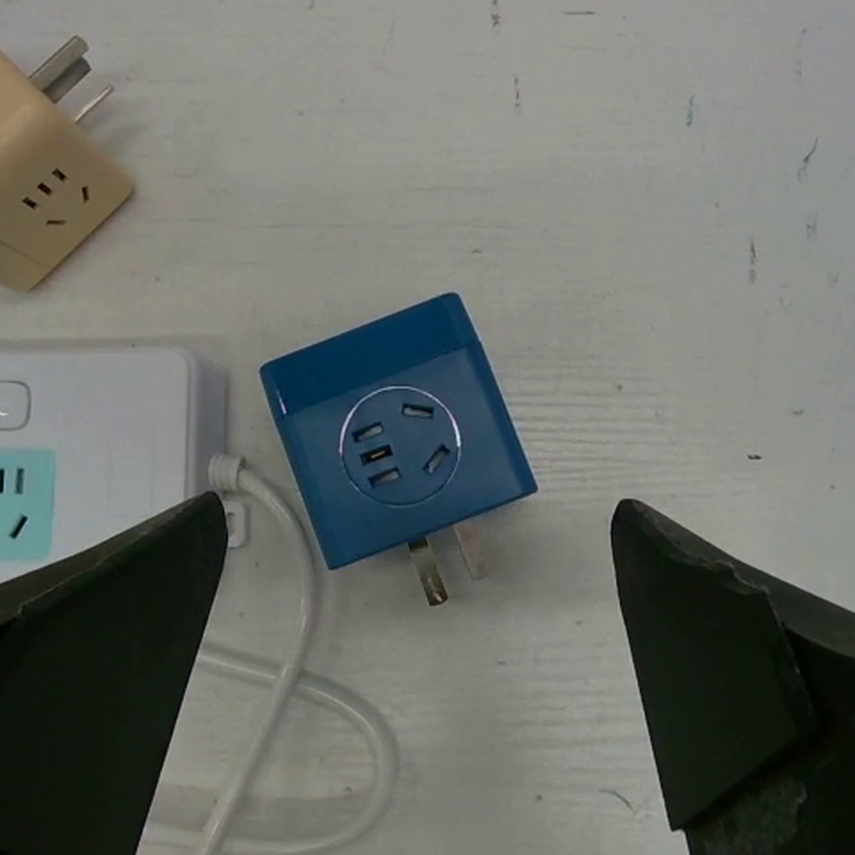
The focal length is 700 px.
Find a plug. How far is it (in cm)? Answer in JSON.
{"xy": [399, 437], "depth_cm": 18.4}
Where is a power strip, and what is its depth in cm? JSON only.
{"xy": [20, 455], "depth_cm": 21.6}
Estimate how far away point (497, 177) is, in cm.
25.2
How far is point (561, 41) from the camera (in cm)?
25.6
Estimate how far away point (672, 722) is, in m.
0.113
